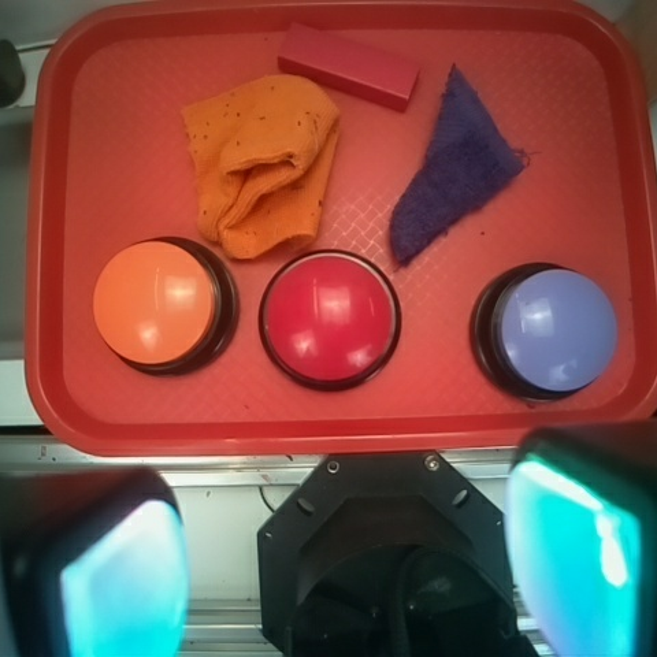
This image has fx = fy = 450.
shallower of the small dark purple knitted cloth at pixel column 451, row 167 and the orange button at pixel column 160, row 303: orange button
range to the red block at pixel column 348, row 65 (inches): 12.1
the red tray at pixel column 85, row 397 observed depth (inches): 12.0
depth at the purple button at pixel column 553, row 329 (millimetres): 269
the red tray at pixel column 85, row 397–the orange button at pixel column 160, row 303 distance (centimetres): 9.9
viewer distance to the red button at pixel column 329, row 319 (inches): 10.9
